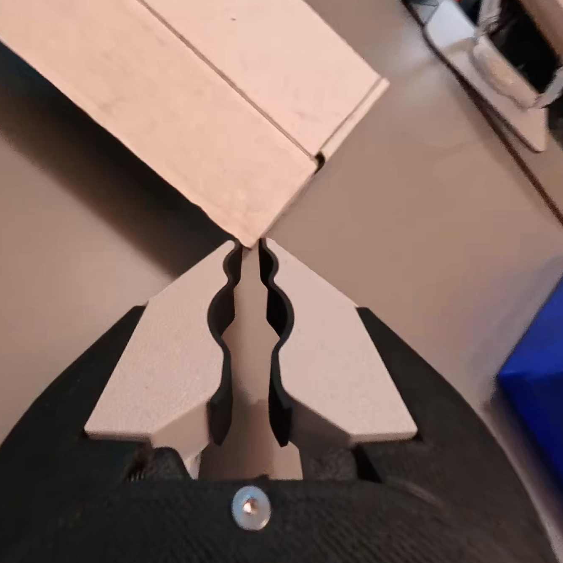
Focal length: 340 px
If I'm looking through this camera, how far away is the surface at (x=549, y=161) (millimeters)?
485
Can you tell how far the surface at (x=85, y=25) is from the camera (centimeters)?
12.1
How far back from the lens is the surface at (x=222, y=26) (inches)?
5.9
